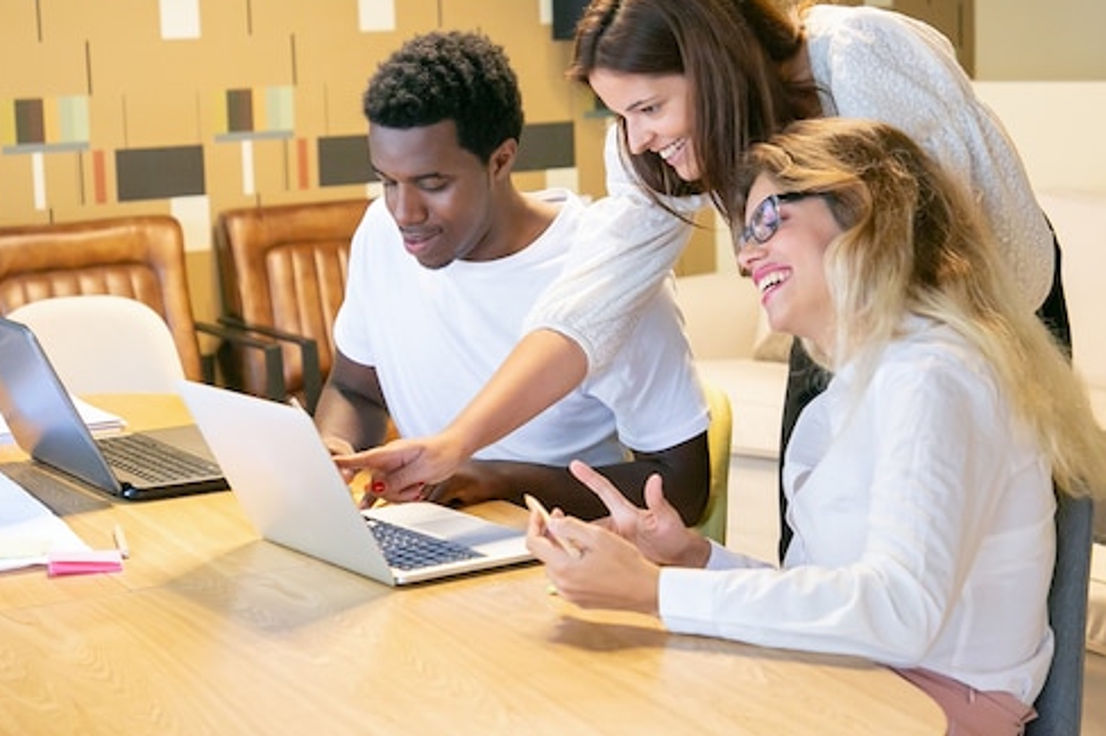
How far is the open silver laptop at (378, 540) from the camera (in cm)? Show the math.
Edge pixels: (178, 382), (512, 564)
Actual span ≈ 40.5 cm
Apparent span = sqrt((512 - 178)^2 + (564 - 382)^2) = 380 px
Focal length ≈ 1860 px
Depth = focal length * actual span / apparent span = 1860 * 40.5 / 380 = 198.2 cm
